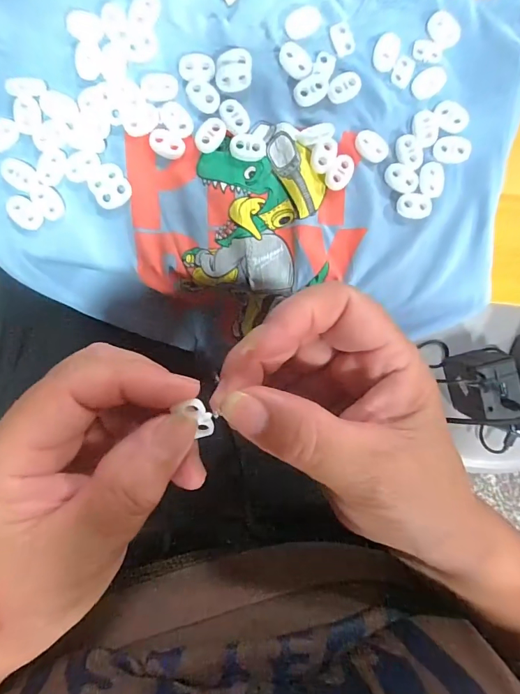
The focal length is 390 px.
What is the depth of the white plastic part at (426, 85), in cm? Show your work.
Edge pixels: (412, 94), (445, 71)
Actual size ≈ 2.6 cm
Size in the image = √((445 - 412)² + (94 - 71)²) = 40 px
Distance = focal length × actual size / size in the image = 390 × 2.6 / 40 = 25.4 cm
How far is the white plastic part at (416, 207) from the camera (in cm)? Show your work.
Edge pixels: (396, 206), (432, 206)
Actual size ≈ 2.4 cm
Size in the image = 432 - 396 = 36 px
Distance = focal length × actual size / size in the image = 390 × 2.4 / 36 = 26.0 cm
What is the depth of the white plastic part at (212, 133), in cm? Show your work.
Edge pixels: (220, 119), (199, 151)
Actual size ≈ 2.4 cm
Size in the image = √((220 - 199)² + (151 - 119)²) = 38 px
Distance = focal length × actual size / size in the image = 390 × 2.4 / 38 = 24.6 cm
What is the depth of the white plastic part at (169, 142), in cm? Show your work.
Edge pixels: (149, 144), (185, 145)
Actual size ≈ 2.3 cm
Size in the image = √((185 - 149)² + (145 - 144)²) = 36 px
Distance = focal length × actual size / size in the image = 390 × 2.3 / 36 = 24.9 cm
